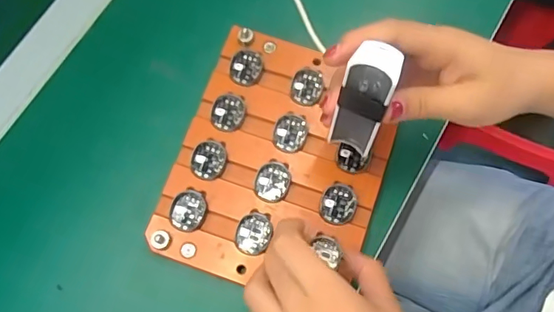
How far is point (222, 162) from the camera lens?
369 millimetres

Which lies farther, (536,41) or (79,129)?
(536,41)

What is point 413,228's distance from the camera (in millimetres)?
477

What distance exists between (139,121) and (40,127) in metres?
0.074

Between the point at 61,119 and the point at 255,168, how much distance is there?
0.156m

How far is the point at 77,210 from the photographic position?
1.229 ft

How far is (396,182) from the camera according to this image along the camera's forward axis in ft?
1.218

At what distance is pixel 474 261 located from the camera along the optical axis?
465 millimetres

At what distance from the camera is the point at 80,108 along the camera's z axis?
38.7 cm

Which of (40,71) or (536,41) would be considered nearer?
(40,71)

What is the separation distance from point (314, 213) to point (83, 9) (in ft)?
0.869

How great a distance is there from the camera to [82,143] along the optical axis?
1.262 feet

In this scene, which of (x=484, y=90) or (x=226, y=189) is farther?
(x=226, y=189)

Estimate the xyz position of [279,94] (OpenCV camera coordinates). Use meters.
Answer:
(0.002, -0.048, 0.386)

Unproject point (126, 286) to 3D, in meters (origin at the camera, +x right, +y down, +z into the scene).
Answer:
(-0.111, 0.096, 0.365)

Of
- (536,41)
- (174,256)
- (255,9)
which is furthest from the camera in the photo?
(536,41)

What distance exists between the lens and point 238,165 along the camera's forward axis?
1.212 feet

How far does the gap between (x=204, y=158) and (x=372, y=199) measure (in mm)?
128

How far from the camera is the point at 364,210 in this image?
14.21 inches

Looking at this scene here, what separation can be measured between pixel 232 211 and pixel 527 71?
0.213 metres

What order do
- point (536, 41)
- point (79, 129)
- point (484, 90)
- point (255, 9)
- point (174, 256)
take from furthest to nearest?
point (536, 41) → point (255, 9) → point (79, 129) → point (174, 256) → point (484, 90)

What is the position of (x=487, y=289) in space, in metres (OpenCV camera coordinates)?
(0.197, 0.124, 0.462)

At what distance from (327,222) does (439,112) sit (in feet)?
0.376
